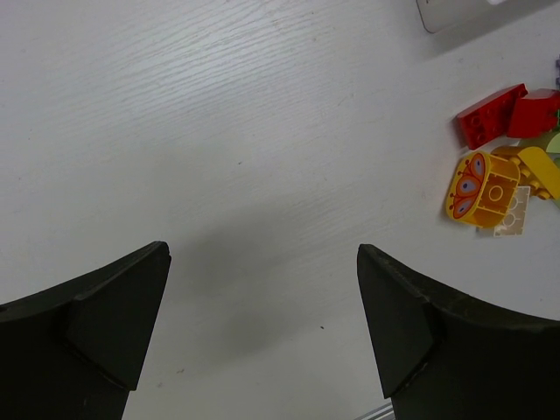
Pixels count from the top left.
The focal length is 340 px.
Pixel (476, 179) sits 28.9 cm from the camera.
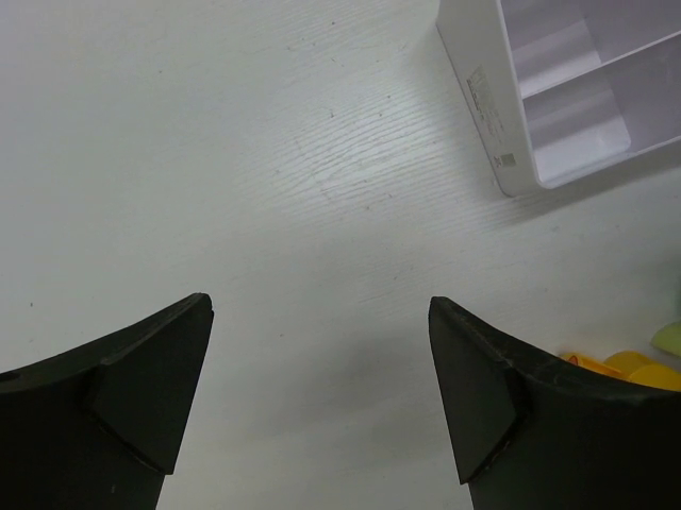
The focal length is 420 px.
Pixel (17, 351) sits 35.5 cm from the camera.
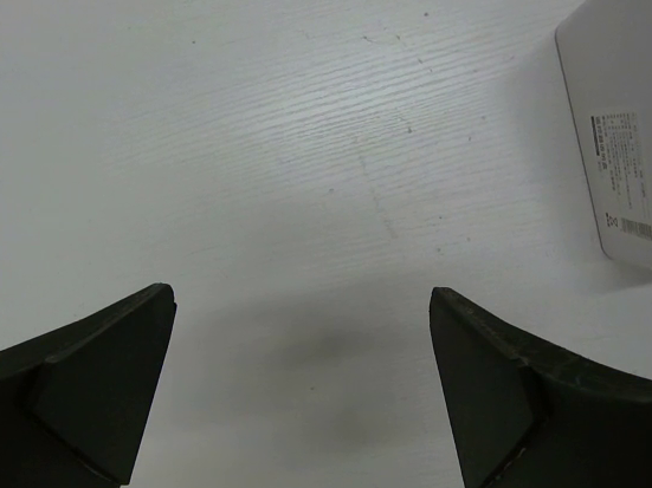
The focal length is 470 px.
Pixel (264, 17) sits 27.5 cm from the camera.
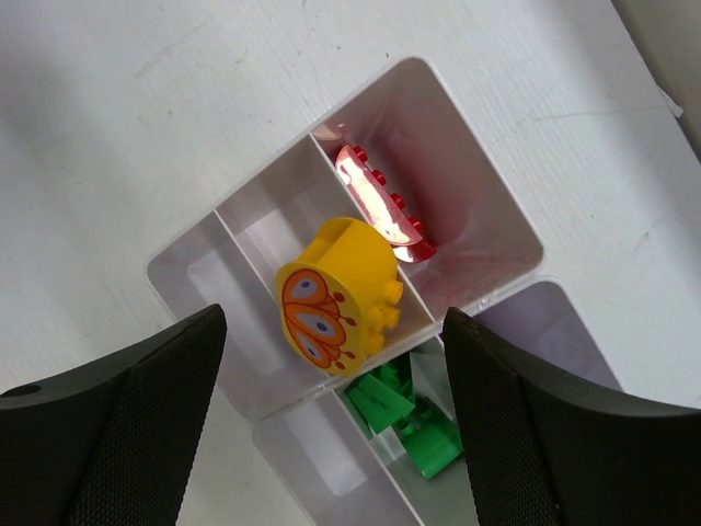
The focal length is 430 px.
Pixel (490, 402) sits 9.9 cm from the camera.
